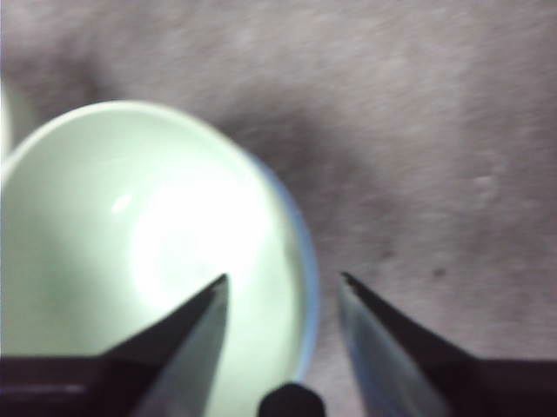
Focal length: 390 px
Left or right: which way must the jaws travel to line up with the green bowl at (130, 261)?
left
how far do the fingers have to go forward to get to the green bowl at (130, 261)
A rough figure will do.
about 62mm
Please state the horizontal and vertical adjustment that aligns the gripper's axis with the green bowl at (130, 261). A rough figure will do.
left: 78mm / down: 26mm
